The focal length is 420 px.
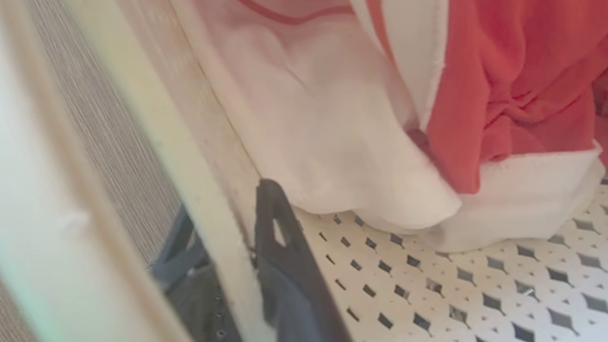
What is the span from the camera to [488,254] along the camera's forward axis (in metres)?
0.173

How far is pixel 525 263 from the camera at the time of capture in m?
0.170

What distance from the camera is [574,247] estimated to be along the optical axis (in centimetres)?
17.2

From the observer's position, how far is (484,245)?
173 mm

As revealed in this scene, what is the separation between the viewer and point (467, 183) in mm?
140

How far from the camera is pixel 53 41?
0.327 m

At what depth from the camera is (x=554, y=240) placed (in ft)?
0.576

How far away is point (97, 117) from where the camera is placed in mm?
355
